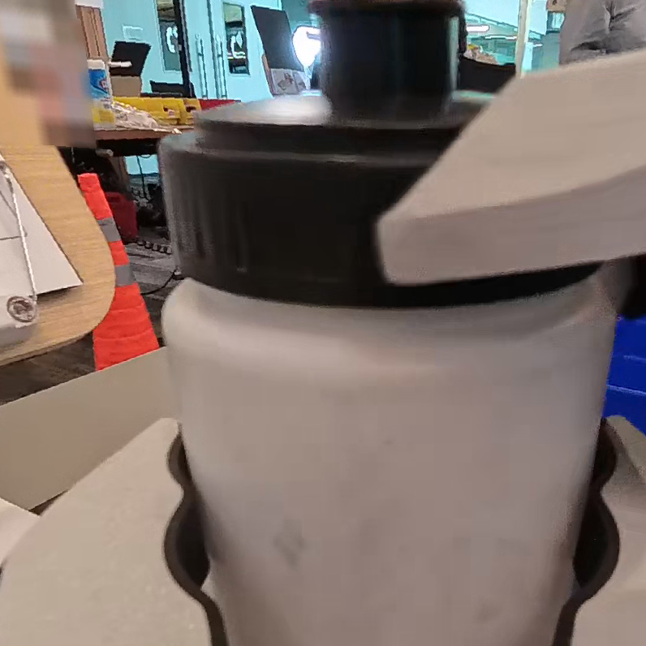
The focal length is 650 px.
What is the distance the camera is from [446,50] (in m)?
0.09

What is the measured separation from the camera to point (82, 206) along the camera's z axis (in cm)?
37.4

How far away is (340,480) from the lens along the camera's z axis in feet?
0.27

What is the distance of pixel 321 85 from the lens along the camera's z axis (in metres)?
0.10

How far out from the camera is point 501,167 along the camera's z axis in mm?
66

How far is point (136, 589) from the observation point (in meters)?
0.08

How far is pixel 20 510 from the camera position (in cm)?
38.1

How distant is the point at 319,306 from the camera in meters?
0.08
